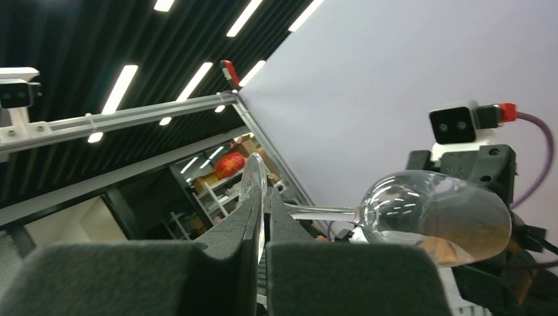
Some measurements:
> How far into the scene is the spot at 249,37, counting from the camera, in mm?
3025 mm.
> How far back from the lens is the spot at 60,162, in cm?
299.4 cm.
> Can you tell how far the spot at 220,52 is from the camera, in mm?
2913 mm.
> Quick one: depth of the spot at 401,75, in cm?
70.2 cm.
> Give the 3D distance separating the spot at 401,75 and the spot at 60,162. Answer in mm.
3487 mm.
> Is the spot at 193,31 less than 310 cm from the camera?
Yep.
